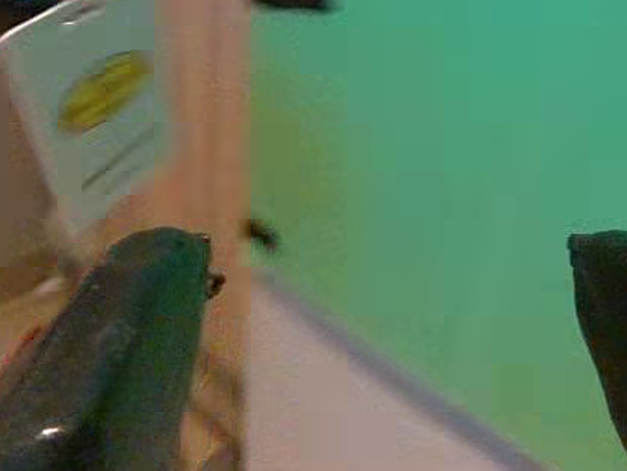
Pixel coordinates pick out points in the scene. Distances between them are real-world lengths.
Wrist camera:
A straight line from pixel (567, 92) to pixel (369, 412) would be 24 cm long.
The camera sees pixel (369, 412) at a depth of 38 cm.
The scene depth at pixel (467, 429) is 31 cm.
Of pixel (460, 465) and pixel (540, 83), the one in front from the camera's view is pixel (540, 83).
The photo places pixel (567, 92) at a depth of 20 cm.
